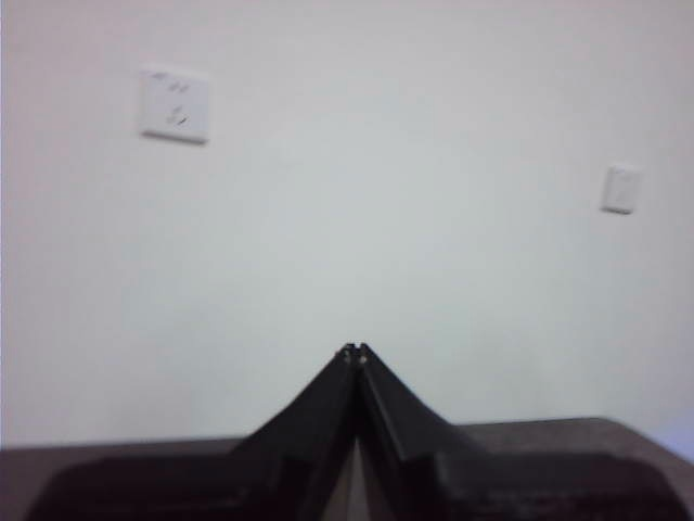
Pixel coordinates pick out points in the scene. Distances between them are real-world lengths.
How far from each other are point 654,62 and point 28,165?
1.136m

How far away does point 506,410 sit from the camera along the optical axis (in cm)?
102.6

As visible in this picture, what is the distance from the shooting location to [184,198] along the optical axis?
0.735m

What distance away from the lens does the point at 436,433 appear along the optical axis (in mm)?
85

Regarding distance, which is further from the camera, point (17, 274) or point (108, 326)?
point (108, 326)

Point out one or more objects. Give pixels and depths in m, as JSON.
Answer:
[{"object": "socket", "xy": [175, 105], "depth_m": 0.711}, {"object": "white wall", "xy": [434, 217], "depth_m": 0.892}]

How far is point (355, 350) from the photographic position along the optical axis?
0.125m

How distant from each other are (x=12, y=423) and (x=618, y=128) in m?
1.175

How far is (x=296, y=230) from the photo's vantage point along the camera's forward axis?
2.643 ft

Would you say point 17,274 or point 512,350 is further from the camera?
point 512,350

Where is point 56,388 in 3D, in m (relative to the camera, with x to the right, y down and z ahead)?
(-0.429, 0.182, 0.712)

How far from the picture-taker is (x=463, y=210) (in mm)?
911

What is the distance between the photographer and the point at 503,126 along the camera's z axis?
2.989 feet

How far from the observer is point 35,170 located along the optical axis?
26.02 inches

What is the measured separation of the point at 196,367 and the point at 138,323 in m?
0.113

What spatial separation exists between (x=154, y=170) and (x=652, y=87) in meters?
0.976

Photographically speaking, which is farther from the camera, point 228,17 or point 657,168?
point 657,168

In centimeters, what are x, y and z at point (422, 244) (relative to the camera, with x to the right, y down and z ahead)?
(12.2, -3.1, 89.3)
